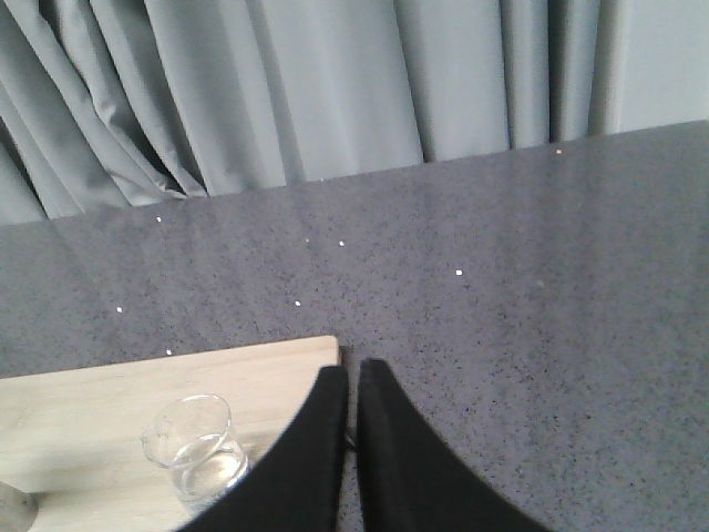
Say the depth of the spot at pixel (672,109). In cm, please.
67.2 cm.
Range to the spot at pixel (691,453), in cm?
32.8 cm.
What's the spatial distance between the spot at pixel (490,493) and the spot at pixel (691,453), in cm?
33.0 cm.
